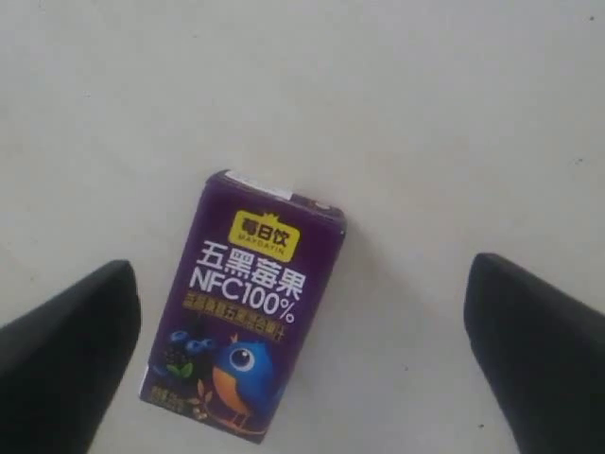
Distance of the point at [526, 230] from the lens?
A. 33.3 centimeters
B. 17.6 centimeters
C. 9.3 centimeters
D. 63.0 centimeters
B
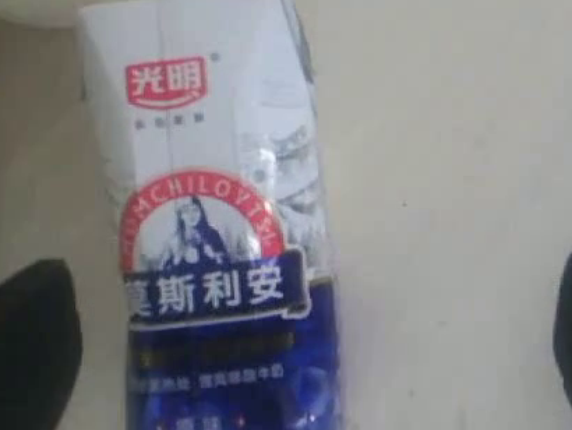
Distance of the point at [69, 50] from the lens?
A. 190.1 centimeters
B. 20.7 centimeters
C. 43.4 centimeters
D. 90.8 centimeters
B
